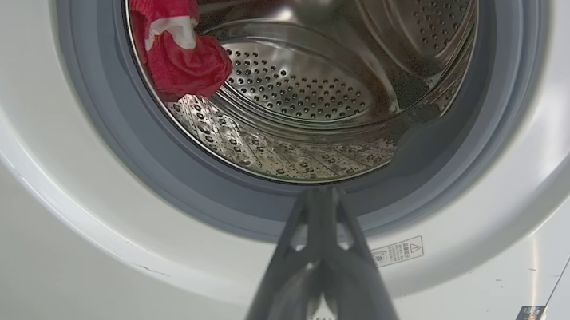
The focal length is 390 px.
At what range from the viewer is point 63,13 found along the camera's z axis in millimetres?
297

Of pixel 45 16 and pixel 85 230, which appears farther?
pixel 85 230

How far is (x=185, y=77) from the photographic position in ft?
1.707

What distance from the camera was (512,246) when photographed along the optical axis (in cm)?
33.2

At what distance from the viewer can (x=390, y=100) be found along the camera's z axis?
70.9 cm

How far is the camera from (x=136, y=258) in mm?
404

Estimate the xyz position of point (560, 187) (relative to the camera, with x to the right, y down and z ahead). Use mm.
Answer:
(229, 23, 301)

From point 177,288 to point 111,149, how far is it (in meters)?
0.155

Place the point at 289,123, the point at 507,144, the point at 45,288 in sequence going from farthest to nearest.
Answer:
the point at 289,123 > the point at 45,288 > the point at 507,144

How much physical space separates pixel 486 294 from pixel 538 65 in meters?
0.228

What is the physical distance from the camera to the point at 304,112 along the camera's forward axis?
762 millimetres

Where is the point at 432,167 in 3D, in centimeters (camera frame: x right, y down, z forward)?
(12.9, 0.6, 33.4)

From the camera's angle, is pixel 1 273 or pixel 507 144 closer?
pixel 507 144

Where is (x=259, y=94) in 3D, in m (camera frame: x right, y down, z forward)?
(-0.047, -0.122, 0.750)

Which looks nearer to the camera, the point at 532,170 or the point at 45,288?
the point at 532,170

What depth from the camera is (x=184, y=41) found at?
467 millimetres

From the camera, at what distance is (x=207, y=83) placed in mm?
542

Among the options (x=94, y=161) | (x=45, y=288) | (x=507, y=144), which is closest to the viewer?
(x=507, y=144)

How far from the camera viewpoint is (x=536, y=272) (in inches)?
13.63

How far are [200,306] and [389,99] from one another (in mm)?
482

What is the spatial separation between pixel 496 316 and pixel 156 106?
1.360 feet

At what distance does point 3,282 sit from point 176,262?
199 millimetres

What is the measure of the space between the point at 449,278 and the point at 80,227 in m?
0.356
